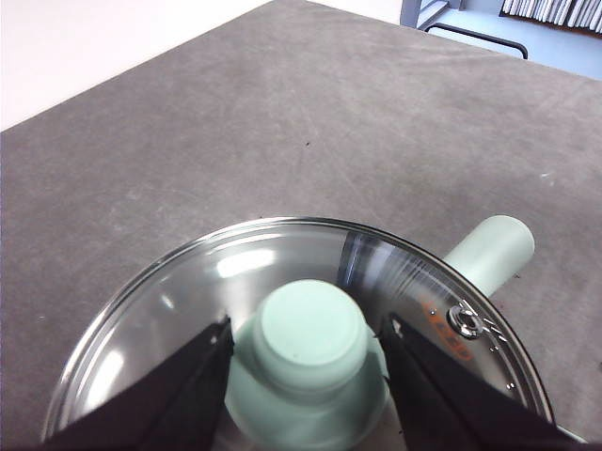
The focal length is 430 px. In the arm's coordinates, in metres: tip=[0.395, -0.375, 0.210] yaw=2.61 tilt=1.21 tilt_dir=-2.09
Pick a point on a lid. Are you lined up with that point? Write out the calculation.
Lid: at (220, 274)
Spot straight below the gripper: (311, 328)
Error right in the image ≈ -0.037 m
Error up in the image ≈ 0.045 m
Image right, in the arm's axes = (cos(yaw), sin(yaw)) = (cos(2.61), sin(2.61)) = (-0.862, 0.507)
Image up, in the arm's axes = (-sin(yaw), cos(yaw)) = (-0.507, -0.862)
Move = error right × image right + error up × image up = -0.037 × (-0.862, 0.507) + 0.045 × (-0.507, -0.862) = (0.009, -0.058) m
Goal = tip + move = (0.395, -0.375) + (0.009, -0.058) = (0.404, -0.433) m
Length of the move = √(0.009² + (-0.058)²) = 0.059 m
Lined up (within 0.02 m)? 0.059 ≥ 0.02, so no
